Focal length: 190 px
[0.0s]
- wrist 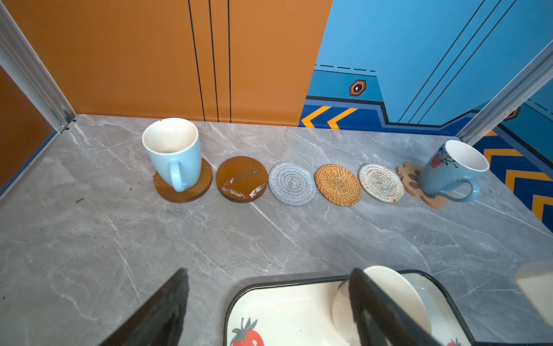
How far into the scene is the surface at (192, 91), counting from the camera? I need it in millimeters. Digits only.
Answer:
488
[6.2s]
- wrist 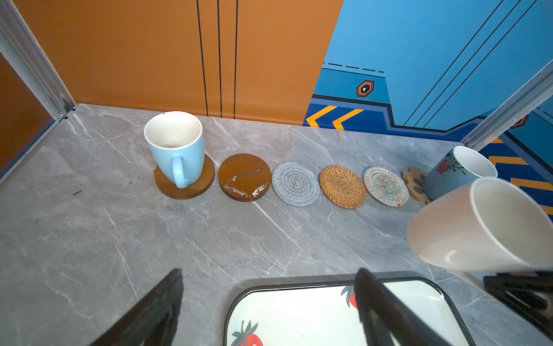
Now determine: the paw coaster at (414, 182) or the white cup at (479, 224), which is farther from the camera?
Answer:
paw coaster
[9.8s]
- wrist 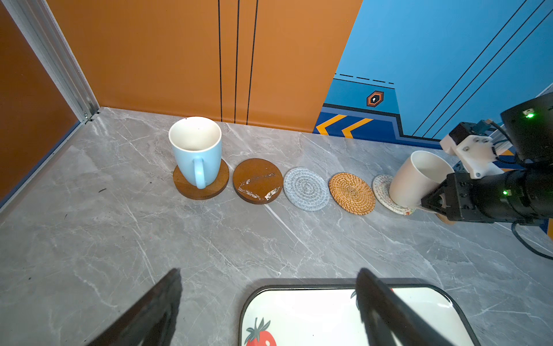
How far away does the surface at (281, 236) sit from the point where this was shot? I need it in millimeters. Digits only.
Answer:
356
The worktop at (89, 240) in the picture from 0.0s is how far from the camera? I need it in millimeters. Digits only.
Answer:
308
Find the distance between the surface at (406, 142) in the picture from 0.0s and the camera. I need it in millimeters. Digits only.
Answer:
588
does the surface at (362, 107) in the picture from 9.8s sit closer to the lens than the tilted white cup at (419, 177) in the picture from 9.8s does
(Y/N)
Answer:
N
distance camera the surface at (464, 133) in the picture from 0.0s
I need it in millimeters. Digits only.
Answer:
661
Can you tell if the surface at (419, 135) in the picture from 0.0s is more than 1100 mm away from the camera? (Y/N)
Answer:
N
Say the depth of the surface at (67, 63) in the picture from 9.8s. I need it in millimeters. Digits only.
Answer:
430
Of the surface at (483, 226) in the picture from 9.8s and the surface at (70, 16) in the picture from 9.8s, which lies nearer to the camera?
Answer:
surface at (70, 16) in the picture from 9.8s
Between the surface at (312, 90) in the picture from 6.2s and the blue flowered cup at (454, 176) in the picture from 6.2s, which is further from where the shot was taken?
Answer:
surface at (312, 90) in the picture from 6.2s
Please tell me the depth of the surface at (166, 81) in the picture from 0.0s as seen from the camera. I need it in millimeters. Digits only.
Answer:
465
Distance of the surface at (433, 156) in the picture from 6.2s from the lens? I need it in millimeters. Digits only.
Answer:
564
